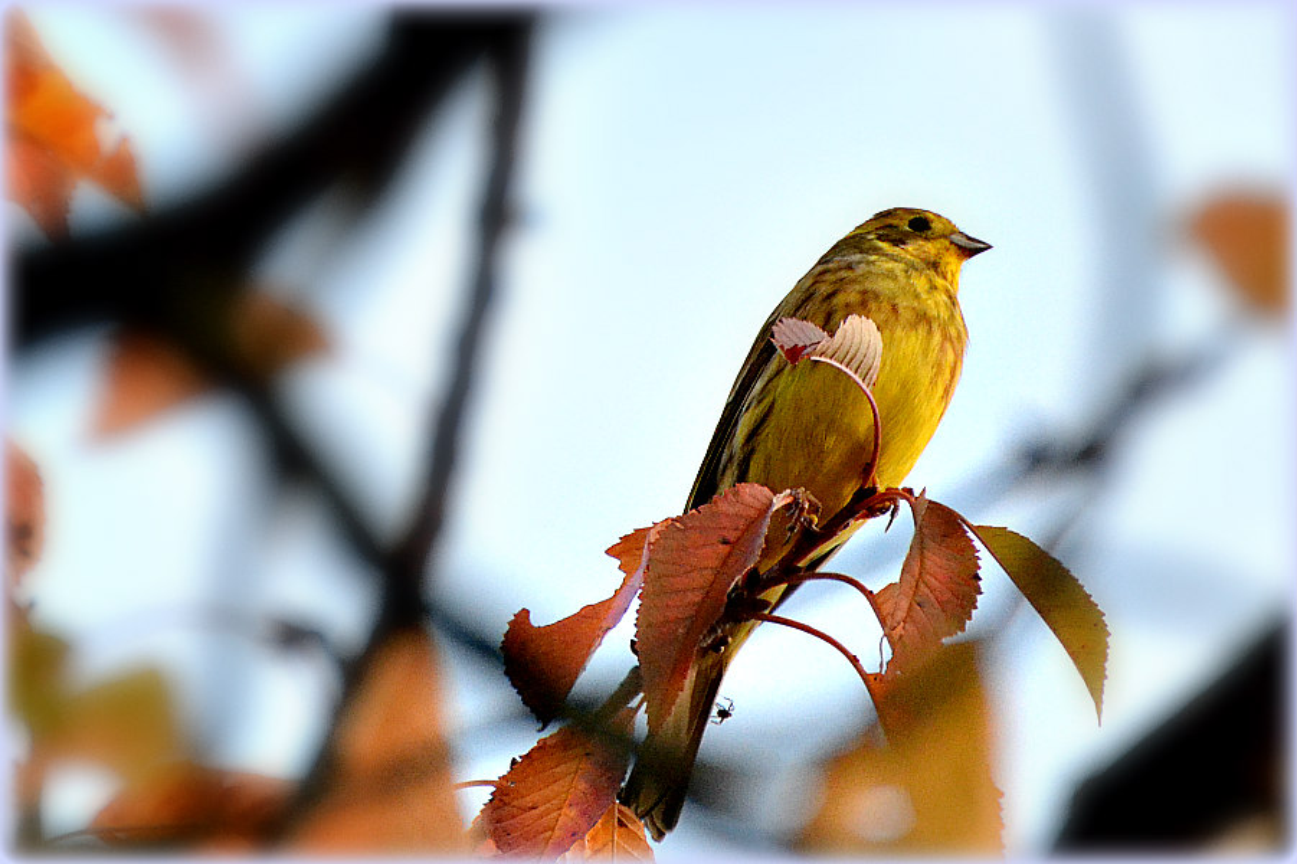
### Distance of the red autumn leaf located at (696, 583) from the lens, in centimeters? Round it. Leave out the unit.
44

